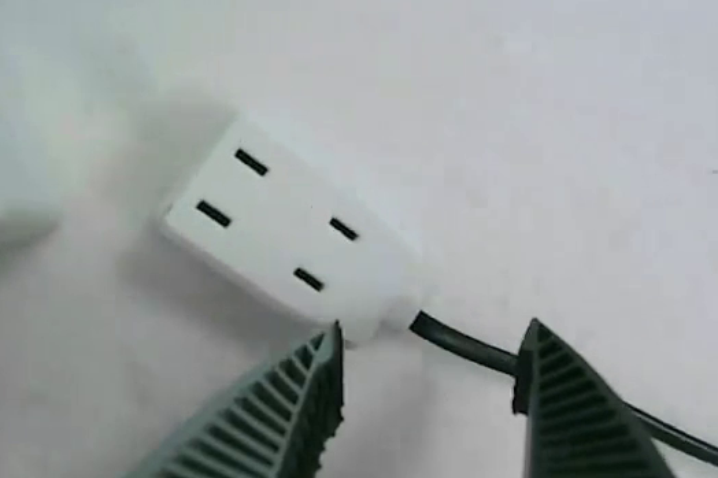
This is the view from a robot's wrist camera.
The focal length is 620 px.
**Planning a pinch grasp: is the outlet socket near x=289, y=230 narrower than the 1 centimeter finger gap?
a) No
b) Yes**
a

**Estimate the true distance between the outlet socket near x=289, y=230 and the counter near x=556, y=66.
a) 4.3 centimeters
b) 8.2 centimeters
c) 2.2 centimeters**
b

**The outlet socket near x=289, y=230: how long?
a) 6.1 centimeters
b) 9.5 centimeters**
a

